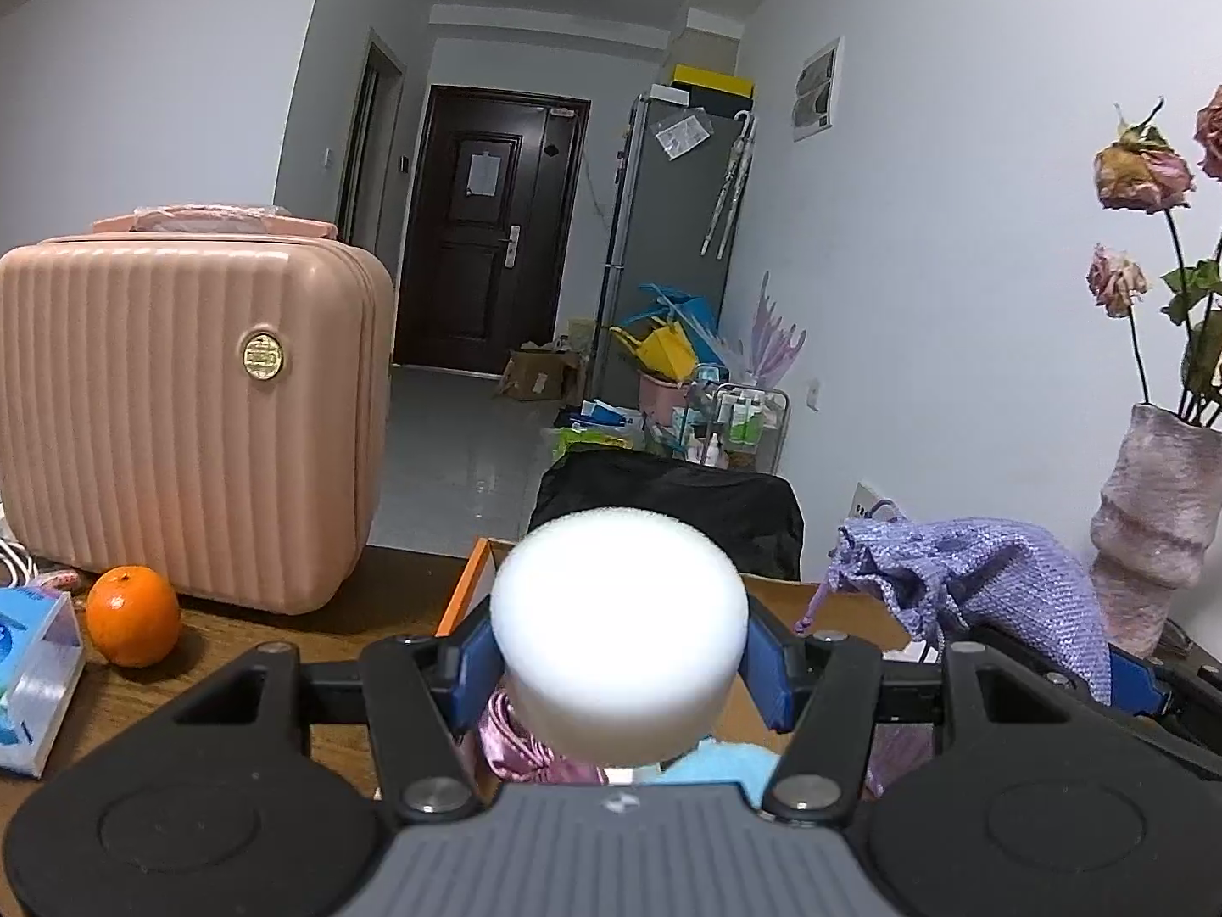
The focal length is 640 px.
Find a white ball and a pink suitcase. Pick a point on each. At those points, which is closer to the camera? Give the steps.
White ball: pixel (620, 615), depth ≈ 12.4 cm
Pink suitcase: pixel (186, 371), depth ≈ 29.9 cm
Compare the depths: 12.4 < 29.9
Answer: white ball
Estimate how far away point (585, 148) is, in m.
4.26
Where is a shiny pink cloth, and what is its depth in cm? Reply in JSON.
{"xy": [516, 757], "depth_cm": 26.9}
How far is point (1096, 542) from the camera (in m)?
0.48
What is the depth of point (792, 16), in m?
2.22
